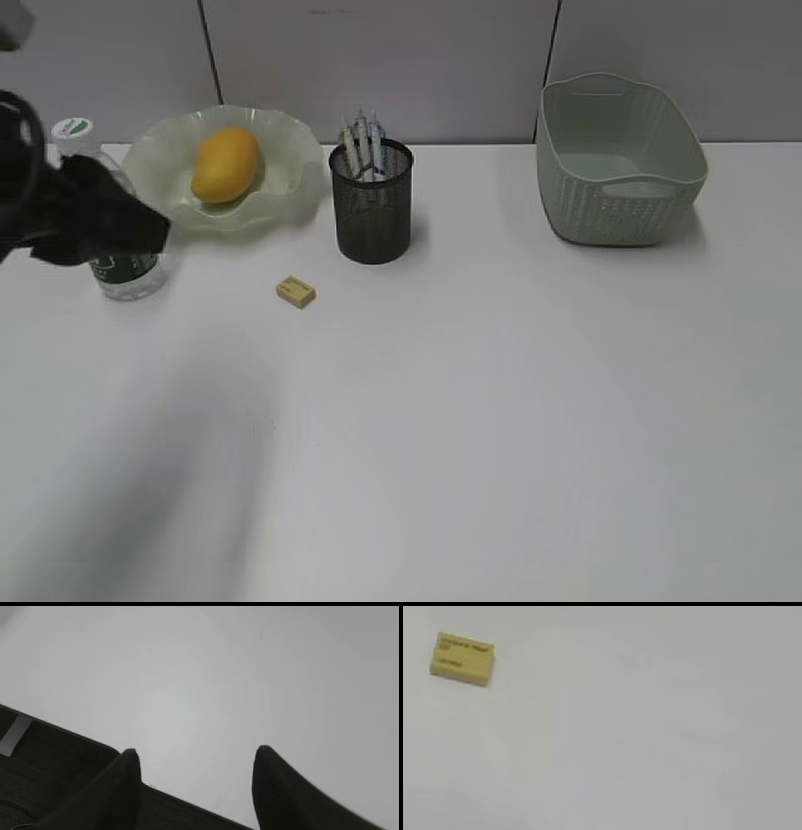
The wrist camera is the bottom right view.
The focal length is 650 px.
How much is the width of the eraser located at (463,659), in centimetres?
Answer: around 3.2cm
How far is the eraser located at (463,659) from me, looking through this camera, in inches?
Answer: around 13.5in
